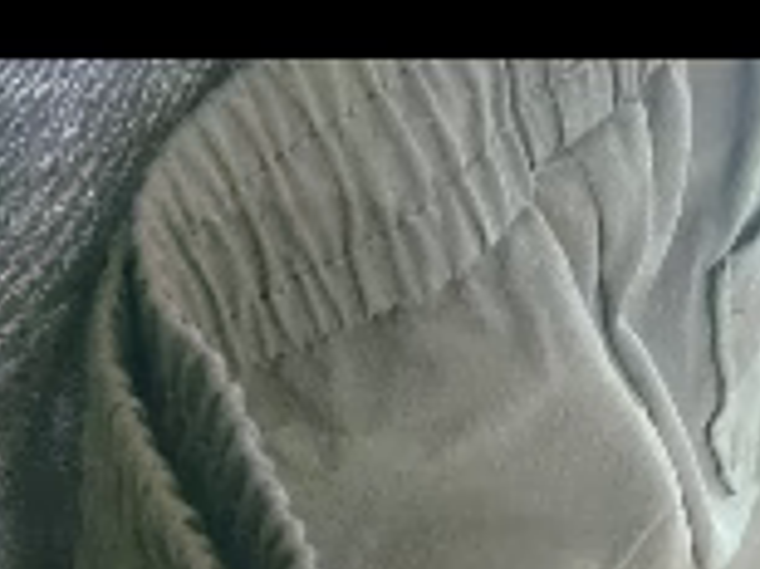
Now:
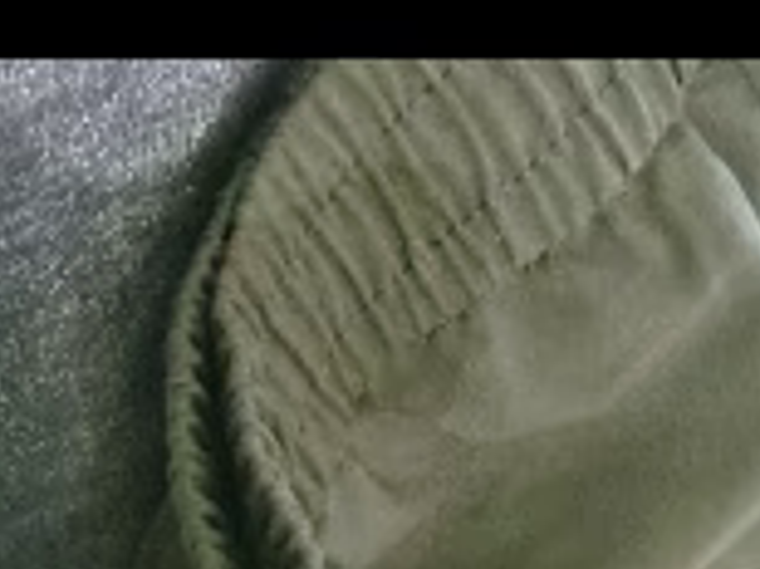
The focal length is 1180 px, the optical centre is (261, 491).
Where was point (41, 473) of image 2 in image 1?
out of view
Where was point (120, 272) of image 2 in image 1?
out of view
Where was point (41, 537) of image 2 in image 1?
out of view
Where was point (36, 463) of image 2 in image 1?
out of view
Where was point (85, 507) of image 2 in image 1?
out of view
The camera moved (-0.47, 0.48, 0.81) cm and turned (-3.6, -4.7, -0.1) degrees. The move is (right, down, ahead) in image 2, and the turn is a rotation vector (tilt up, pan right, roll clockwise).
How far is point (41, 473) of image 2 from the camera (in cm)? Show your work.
In image 1: out of view, so can't triangulate
Depth by eye ≈ 18.2 cm
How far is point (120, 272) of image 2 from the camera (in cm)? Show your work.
In image 1: out of view, so can't triangulate
Depth by eye ≈ 17.3 cm
